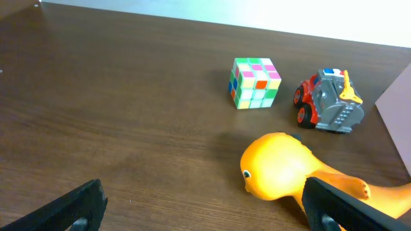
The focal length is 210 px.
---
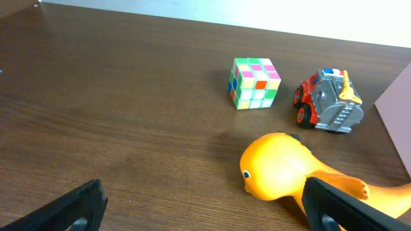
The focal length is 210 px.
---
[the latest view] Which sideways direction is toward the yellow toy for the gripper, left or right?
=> right
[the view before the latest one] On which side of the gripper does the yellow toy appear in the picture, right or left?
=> right
